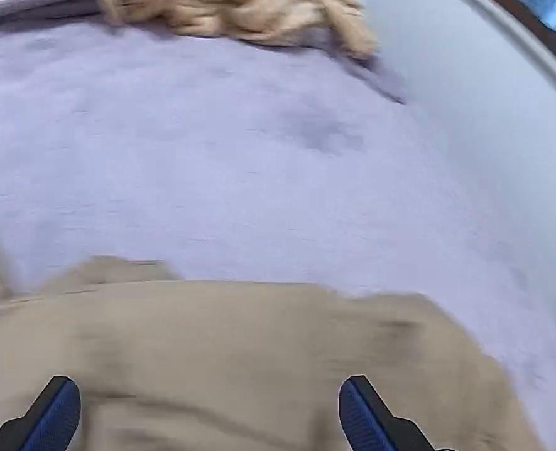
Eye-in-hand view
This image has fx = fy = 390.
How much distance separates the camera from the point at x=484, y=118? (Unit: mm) 1077 millimetres
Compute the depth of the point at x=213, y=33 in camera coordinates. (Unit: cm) 62.5 centimetres
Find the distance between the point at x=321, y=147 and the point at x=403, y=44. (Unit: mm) 1020 millimetres
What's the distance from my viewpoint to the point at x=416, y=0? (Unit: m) 1.198 metres
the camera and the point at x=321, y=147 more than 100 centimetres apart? No
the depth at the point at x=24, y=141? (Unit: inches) 12.7 inches
